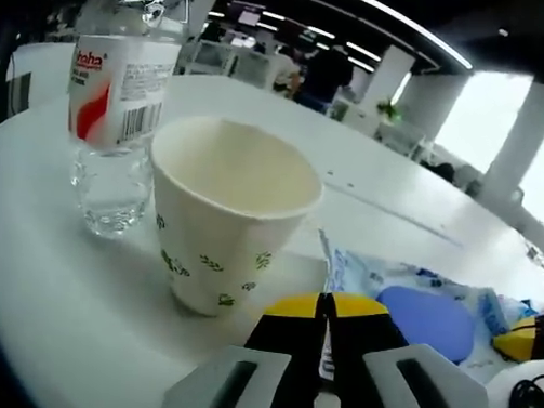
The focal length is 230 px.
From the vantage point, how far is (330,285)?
0.141m

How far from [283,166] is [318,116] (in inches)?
28.19

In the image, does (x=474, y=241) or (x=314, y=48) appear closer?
(x=474, y=241)

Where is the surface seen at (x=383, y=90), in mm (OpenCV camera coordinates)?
(2489, -2670, 4413)

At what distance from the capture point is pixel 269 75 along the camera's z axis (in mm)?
2105

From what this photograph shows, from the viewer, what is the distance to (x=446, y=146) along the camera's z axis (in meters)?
3.017

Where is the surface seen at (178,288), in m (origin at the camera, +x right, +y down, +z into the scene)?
(-0.045, 0.039, 0.097)

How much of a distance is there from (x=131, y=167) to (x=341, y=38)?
2.777 meters

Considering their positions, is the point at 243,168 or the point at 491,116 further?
the point at 491,116

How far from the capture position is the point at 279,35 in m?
2.487

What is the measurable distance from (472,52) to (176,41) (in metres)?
4.808

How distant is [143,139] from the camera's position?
10.1 cm

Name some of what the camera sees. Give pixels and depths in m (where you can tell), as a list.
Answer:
- paper cup [228, 212]: 0.059 m
- water bottle [116, 90]
- black cable [528, 400]

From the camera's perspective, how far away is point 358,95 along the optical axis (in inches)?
187.60

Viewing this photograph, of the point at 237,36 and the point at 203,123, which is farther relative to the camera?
the point at 237,36

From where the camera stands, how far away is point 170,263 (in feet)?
0.288

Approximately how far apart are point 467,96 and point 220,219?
4.603 meters

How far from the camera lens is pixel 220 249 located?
0.230 feet
